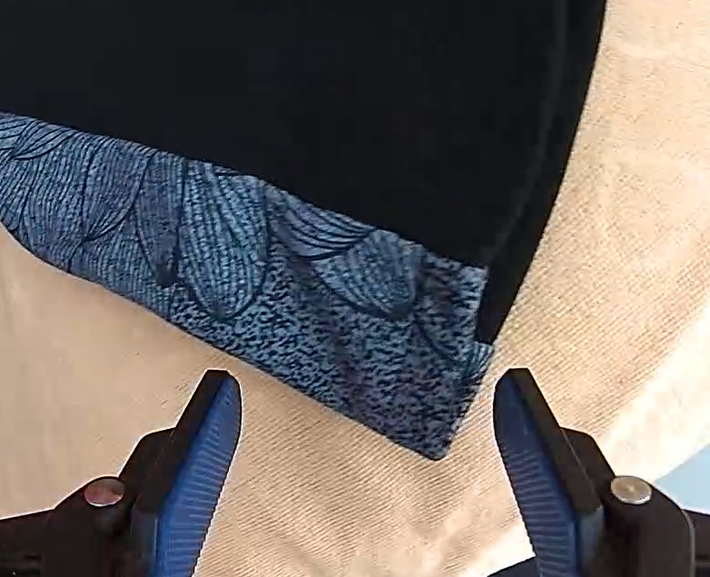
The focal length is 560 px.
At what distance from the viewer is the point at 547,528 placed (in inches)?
3.12

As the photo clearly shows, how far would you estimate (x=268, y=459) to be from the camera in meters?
0.165

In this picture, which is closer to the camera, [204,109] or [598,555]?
[598,555]

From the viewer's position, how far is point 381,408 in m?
0.145

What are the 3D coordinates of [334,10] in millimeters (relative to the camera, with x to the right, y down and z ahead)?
(-6, -75, 139)

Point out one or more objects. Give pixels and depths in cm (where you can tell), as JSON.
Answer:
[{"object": "patterned band", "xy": [241, 257]}, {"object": "pants", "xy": [287, 29], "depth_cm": 14.5}]

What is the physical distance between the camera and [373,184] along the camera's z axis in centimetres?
13.4

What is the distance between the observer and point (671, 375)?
0.400 ft

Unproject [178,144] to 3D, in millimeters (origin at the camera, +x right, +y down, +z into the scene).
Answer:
(-55, -43, 162)

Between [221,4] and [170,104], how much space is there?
0.119ft

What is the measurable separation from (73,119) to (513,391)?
0.587 feet

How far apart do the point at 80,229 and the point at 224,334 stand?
7.2cm

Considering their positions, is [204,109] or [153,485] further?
[204,109]

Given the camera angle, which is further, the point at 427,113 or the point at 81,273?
the point at 81,273

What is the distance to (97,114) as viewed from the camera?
0.179m

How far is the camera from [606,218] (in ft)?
0.413

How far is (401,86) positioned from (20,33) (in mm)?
196

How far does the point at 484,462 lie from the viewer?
0.468 ft
